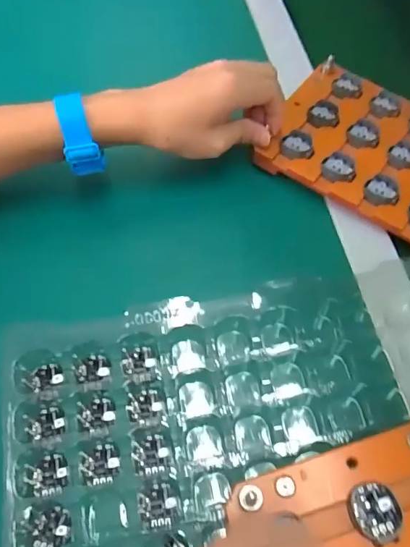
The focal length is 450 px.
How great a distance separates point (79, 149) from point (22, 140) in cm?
3.9

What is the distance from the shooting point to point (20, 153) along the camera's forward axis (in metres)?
0.35

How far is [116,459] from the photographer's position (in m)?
0.28

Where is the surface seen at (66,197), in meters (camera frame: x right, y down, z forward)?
(-0.119, -0.064, 0.400)

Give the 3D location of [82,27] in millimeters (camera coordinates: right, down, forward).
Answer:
(-199, -399, 790)

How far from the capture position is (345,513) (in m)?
0.23

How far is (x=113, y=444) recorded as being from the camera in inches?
11.22

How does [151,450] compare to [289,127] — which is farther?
[289,127]

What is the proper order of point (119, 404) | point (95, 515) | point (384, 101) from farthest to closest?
point (384, 101) > point (119, 404) > point (95, 515)

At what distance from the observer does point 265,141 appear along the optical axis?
38.7cm

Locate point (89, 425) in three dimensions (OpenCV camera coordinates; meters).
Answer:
(-0.077, 0.101, 0.292)

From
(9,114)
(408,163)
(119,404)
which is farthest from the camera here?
(408,163)

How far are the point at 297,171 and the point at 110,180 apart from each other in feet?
0.53

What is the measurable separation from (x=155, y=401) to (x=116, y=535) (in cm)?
8.4

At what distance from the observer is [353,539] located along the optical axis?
0.721 ft

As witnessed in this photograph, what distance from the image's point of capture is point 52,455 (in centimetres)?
28.1

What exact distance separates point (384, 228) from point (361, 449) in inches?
7.58

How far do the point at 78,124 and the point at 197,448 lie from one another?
24.4 centimetres

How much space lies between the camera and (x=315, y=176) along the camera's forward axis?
386 millimetres

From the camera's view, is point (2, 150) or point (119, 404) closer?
point (119, 404)

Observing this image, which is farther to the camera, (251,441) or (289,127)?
(289,127)

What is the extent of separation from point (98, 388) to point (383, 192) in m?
0.28

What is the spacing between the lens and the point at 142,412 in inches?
11.68
